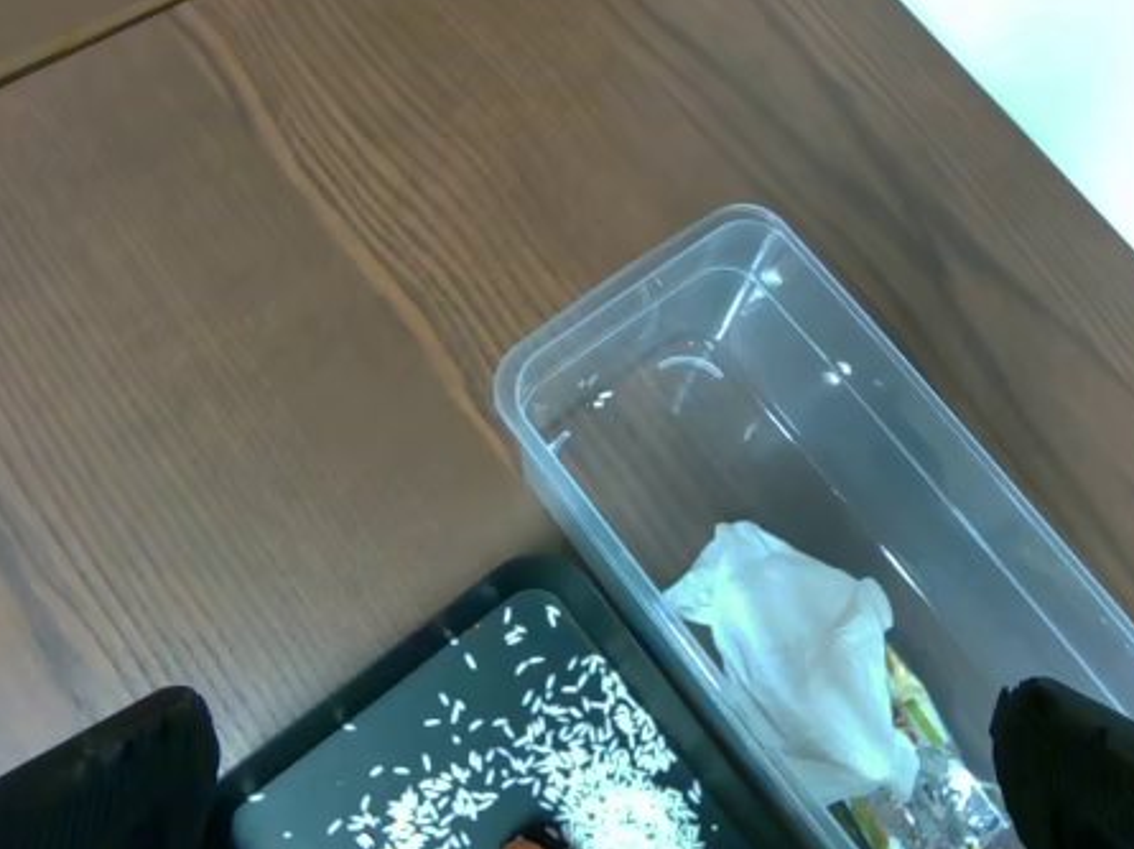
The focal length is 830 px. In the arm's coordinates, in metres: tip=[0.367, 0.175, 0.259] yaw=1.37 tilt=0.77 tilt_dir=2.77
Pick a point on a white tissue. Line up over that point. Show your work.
White tissue: pixel (796, 615)
Going straight down, the gripper lands at: (495, 696)
Gap right in the picture ≈ 0.127 m
Gap up in the picture ≈ 0.035 m
Picture right, in the arm's axes = (cos(yaw), sin(yaw)) = (cos(1.37), sin(1.37)) = (0.199, 0.980)
Picture up, in the arm's axes = (-sin(yaw), cos(yaw)) = (-0.980, 0.199)
Move = gap right × picture right + gap up × picture up = 0.127 × (0.199, 0.980) + 0.035 × (-0.980, 0.199) = (-0.009, 0.131) m
Target = tip + move = (0.367, 0.175) + (-0.009, 0.131) = (0.358, 0.306) m
Length of the move = √((-0.009)² + 0.131²) = 0.131 m
Lined up to begin with (within 0.02 m)? 0.131 ≥ 0.02, so no
